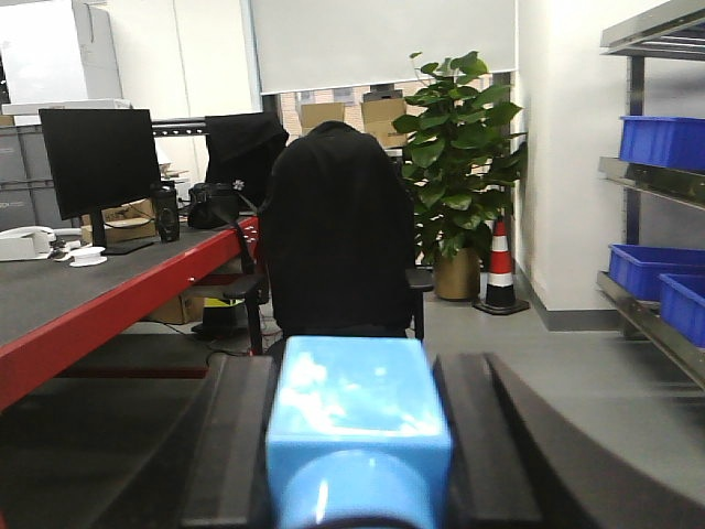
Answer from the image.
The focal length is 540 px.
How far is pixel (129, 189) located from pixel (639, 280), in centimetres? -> 196.5 cm
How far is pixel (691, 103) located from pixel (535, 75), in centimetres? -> 73.9 cm
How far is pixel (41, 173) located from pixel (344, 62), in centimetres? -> 212.1 cm
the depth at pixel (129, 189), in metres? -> 1.873 m
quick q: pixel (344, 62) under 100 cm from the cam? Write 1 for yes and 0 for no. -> 0
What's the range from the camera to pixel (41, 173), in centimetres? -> 216.7 cm
